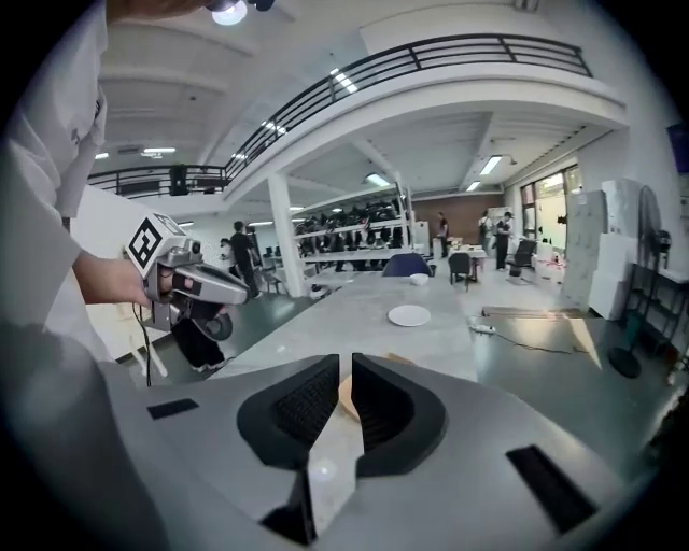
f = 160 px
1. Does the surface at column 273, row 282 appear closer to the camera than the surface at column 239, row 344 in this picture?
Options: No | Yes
No
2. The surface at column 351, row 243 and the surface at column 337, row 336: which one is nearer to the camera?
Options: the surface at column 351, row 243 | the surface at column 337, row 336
the surface at column 337, row 336
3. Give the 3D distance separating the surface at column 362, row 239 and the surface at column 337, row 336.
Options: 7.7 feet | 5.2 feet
7.7 feet
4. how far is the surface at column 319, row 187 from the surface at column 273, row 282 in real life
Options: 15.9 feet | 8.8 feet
8.8 feet
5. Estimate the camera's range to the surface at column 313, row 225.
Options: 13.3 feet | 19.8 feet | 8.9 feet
8.9 feet
